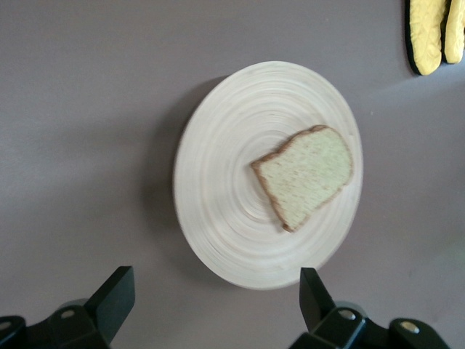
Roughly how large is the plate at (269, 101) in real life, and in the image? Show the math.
True span ≈ 30.4 cm
Opposite edges: (268, 62), (268, 289)
Span in pixels = 289 - 62 = 227 px
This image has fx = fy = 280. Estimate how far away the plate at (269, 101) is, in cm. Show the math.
Distance from the camera = focal length × true span / span in pixels = 280 × 30.4 / 227 = 37.5 cm
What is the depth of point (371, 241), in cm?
54.1
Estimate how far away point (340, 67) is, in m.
0.46
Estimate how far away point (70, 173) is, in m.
0.29
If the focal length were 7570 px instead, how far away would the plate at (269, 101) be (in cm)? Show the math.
Distance from the camera = focal length × true span / span in pixels = 7570 × 30.4 / 227 = 1013.8 cm
